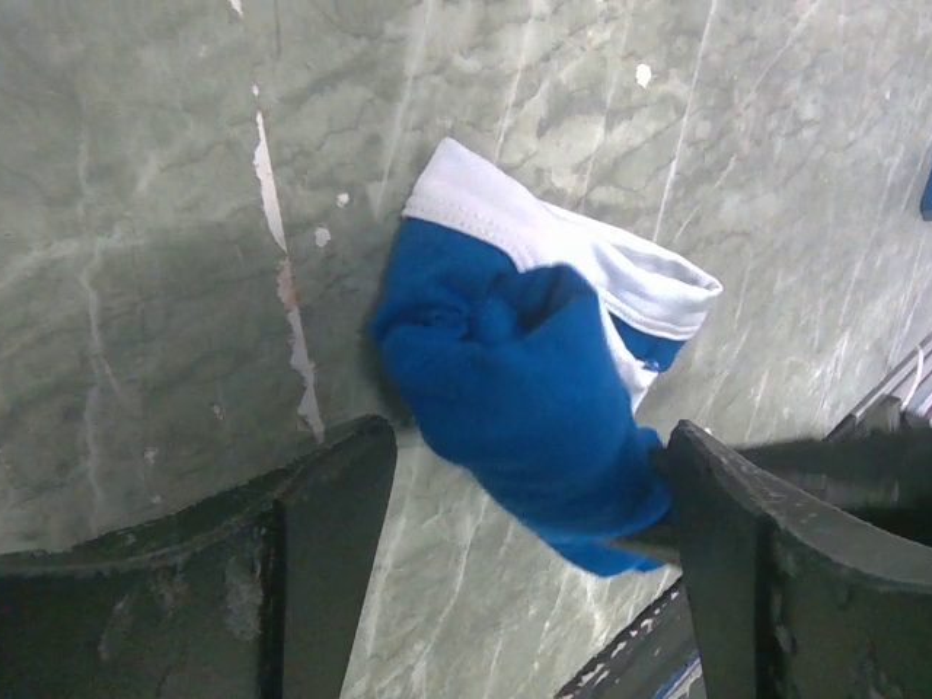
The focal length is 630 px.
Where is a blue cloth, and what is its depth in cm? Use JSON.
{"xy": [490, 328], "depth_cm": 12.8}
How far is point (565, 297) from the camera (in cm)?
12.9
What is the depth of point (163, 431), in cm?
11.6
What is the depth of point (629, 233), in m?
0.20
